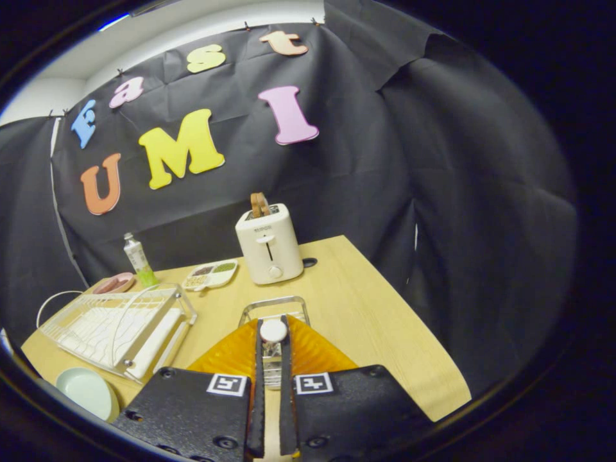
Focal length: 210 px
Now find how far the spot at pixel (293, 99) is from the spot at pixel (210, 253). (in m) My estimate is 0.75 m.
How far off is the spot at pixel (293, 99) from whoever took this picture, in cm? It's roughly 60 cm from the lens.
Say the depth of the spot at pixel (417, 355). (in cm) 18 cm from the camera.
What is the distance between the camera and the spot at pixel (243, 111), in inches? The camera is 24 in from the spot at pixel (243, 111).
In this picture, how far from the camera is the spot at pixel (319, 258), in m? 0.55 m from the camera.
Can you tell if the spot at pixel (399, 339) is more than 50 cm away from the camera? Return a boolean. False
